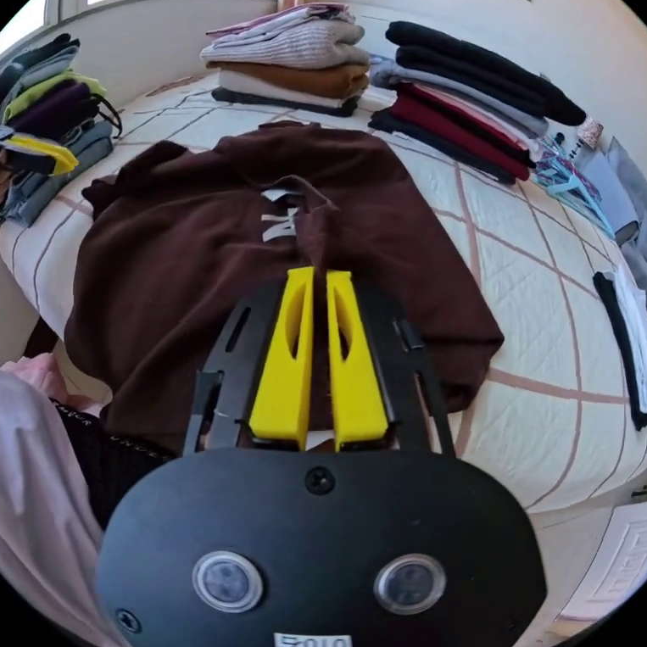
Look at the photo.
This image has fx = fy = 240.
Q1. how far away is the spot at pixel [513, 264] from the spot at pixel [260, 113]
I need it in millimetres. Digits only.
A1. 572

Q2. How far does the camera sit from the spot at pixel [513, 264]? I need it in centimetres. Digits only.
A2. 26

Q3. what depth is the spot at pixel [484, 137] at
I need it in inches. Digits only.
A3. 12

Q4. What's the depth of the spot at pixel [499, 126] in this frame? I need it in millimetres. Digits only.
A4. 274

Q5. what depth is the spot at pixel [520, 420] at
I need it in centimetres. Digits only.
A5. 18

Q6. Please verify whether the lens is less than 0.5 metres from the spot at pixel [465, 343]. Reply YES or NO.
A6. YES

